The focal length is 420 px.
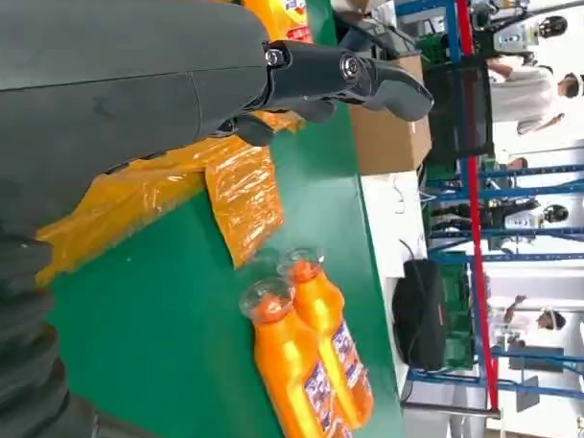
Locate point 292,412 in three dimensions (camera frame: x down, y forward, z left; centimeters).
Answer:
(21.5, 46.0, -0.1)

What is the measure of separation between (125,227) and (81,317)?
7.3cm

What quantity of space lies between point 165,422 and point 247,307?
137 mm

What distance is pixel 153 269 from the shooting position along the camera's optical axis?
1.181 ft

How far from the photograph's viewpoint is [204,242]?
0.420 m

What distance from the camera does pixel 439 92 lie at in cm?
192.6

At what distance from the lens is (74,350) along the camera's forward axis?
0.963 feet

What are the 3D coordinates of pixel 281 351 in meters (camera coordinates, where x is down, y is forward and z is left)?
(0.143, 0.452, 0.010)

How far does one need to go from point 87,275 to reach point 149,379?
10.6cm

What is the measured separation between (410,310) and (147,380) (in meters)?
0.768

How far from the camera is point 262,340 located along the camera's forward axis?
1.492ft

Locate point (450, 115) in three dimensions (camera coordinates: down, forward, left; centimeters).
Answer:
(-49.2, 192.4, -75.4)

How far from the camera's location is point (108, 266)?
1.054 feet

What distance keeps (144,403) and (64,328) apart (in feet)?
0.328

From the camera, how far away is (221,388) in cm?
43.5

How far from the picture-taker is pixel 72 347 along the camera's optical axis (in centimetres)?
29.3

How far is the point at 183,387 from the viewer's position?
38.5cm
